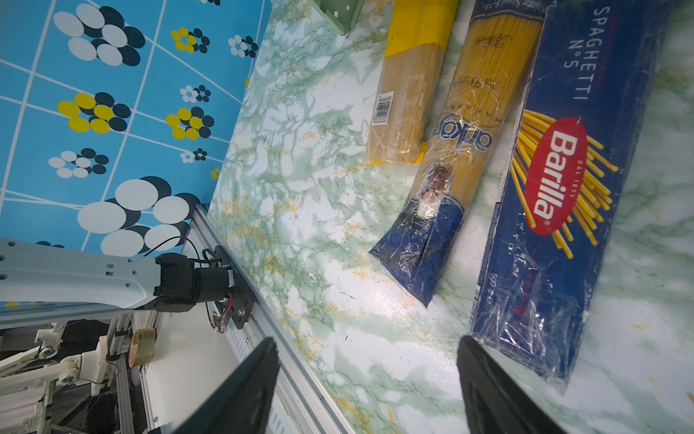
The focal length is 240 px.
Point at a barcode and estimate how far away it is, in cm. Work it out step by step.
Pixel: (382, 109)
Edge pixels: (378, 124), (385, 93)
Size in the image = √((385 − 378)² + (124 − 93)²) = 32 px
True size ≈ 3.7 cm
Distance = focal length × true size / size in the image = 240 × 3.7 / 32 = 27.8 cm
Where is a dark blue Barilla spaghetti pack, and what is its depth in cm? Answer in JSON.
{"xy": [563, 188], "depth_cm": 17.3}
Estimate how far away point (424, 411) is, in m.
0.247
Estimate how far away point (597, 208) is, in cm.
16.6
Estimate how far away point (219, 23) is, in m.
0.591
